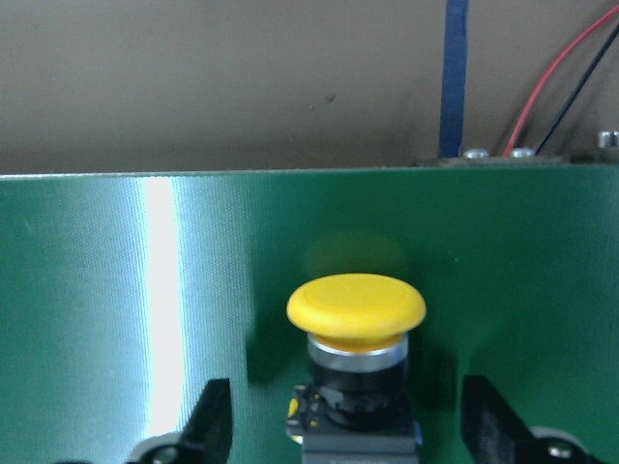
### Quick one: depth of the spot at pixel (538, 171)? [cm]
It's about 13.9cm away.

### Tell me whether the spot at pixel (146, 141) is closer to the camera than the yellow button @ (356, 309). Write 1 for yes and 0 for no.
0

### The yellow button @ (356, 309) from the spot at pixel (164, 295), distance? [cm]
About 7.1cm, straight-line.

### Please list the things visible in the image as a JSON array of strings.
["yellow mushroom-shaped button", "black button base", "green surface", "dark gripper fingers", "red wire", "dark wire", "blue strip", "grey background surface"]

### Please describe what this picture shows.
The picture shows a yellow mushroom-shaped button on a black base in front of a green surface, with dark gripper fingers at the lower edge and a red and a dark wire at the upper right.

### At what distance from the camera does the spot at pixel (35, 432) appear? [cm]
Estimated at 17.1cm.

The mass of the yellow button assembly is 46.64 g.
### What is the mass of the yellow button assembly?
The mass of the yellow button assembly is 46.64 g.

